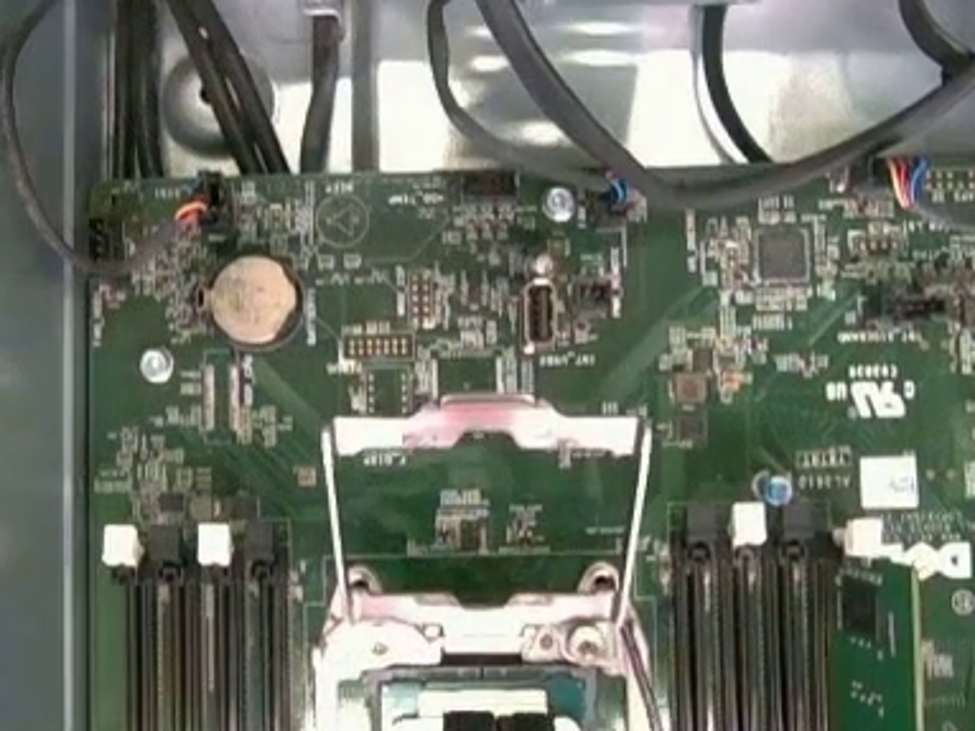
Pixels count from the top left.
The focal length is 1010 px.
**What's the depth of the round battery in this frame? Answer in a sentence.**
It's roughly 9.1 inches from the lens.

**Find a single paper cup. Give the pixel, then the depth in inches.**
I don't see the single paper cup anywhere in the frame.

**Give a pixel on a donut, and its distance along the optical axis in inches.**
I can't tell, because I don't see any donut.

